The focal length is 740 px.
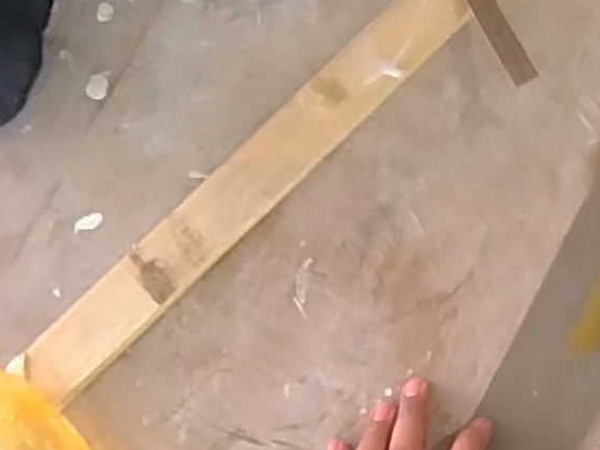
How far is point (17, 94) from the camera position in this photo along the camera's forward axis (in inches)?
18.38

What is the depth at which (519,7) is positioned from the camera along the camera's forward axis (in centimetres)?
46.9

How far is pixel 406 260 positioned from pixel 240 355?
12.0 centimetres

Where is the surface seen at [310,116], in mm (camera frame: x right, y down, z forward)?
(8, -68, 477)

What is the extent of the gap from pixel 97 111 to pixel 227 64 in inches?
3.66

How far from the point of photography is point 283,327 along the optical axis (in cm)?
46.1

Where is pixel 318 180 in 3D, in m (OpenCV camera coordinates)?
(0.013, -0.028, 0.477)

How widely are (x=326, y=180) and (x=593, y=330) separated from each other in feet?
0.62

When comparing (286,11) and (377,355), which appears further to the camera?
(286,11)

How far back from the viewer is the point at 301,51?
1.637ft

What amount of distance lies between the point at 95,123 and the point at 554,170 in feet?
0.99

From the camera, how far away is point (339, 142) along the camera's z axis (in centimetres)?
47.6

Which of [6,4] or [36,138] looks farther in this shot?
[36,138]

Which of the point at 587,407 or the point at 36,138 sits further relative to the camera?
the point at 36,138

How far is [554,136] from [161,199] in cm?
25.5

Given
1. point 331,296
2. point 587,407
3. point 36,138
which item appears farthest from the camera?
point 36,138

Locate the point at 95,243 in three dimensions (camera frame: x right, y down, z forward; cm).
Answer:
(-13.2, 1.3, 49.9)

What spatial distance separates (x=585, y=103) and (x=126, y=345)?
1.059 ft

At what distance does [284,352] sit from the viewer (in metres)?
0.46

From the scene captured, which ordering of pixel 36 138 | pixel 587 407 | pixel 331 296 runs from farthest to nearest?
pixel 36 138
pixel 331 296
pixel 587 407

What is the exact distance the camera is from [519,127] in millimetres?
455

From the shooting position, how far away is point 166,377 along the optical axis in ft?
1.54

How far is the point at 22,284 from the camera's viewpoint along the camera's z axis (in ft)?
1.66
